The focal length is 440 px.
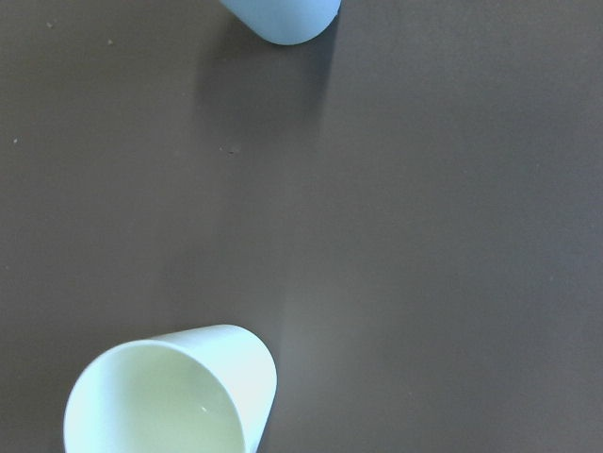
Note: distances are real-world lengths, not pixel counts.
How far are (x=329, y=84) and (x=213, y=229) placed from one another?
10.5 centimetres

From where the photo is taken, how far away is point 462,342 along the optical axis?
0.22 metres

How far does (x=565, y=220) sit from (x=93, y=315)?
26.9 cm

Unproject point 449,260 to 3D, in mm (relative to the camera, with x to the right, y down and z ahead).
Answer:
(76, 19, 226)

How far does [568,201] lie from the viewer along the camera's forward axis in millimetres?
215

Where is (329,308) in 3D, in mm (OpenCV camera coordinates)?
(14, 45, 238)

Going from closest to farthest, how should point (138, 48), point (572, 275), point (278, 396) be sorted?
1. point (572, 275)
2. point (278, 396)
3. point (138, 48)

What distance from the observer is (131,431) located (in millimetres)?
198

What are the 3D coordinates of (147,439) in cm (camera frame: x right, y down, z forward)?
(-7.3, 10.1, 20.6)

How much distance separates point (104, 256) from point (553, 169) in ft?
0.84

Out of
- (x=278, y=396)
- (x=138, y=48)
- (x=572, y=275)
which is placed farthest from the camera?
(x=138, y=48)

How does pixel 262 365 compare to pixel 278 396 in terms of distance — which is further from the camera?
pixel 278 396

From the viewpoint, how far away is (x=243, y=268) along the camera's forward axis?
0.25 metres

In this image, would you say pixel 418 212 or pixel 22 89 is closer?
pixel 418 212

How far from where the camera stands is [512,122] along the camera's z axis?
0.727 ft

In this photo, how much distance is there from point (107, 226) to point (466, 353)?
0.22 meters

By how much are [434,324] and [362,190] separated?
0.08m

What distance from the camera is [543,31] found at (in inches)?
8.64

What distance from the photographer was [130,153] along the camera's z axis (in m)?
0.26

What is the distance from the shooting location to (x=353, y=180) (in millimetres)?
237

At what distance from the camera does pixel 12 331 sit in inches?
10.93

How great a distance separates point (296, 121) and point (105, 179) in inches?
4.84

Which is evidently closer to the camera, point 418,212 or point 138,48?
point 418,212
